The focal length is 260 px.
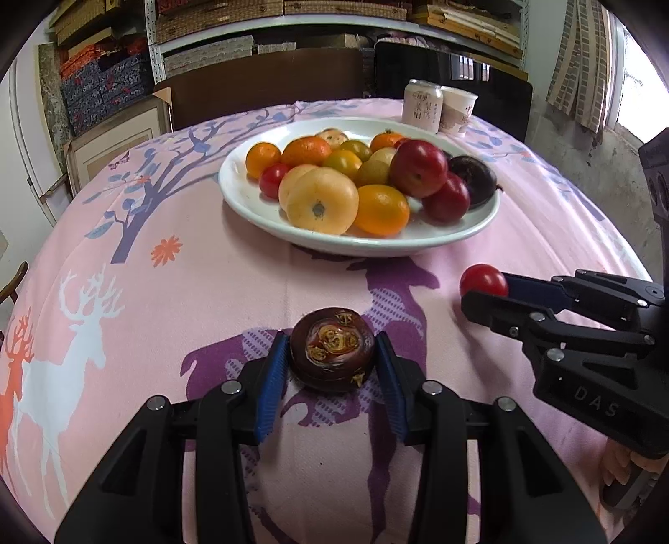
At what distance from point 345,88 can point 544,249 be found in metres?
1.058

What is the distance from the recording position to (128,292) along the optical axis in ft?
0.514

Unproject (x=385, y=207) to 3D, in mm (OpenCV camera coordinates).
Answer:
(35, -43, 157)

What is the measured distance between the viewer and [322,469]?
0.094 meters

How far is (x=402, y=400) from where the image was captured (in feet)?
0.245

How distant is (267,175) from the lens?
0.195m

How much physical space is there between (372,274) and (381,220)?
0.035 m

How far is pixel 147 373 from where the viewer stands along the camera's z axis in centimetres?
11.9

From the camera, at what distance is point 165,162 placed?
305 millimetres

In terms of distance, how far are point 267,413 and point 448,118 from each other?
1.546 ft

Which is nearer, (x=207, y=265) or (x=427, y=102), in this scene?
(x=207, y=265)

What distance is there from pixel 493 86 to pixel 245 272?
154.5 cm

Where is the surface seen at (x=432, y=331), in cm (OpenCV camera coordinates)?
(6.0, 3.3, 13.9)

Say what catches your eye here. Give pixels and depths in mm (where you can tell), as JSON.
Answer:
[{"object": "dark brown mangosteen", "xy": [333, 350], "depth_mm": 107}, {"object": "drink can", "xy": [422, 106], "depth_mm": 320}, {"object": "paper cup", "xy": [457, 110], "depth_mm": 326}, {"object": "white plate", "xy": [251, 201]}]

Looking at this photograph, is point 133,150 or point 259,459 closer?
point 259,459

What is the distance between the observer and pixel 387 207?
15.7 centimetres

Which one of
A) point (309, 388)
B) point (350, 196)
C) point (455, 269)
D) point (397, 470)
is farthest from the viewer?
point (455, 269)

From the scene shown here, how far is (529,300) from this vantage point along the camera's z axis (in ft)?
0.389
